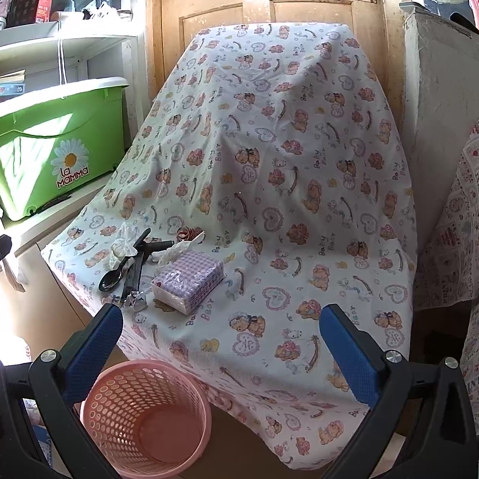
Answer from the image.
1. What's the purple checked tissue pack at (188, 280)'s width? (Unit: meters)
0.075 m
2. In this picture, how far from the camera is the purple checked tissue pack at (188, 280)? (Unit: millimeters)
251 mm
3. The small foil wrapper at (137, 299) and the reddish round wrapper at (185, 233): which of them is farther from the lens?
The reddish round wrapper
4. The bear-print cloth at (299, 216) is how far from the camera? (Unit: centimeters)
32.5 cm
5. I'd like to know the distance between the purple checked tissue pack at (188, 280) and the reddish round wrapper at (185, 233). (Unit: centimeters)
12.3 cm
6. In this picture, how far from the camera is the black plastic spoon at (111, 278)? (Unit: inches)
11.2 in
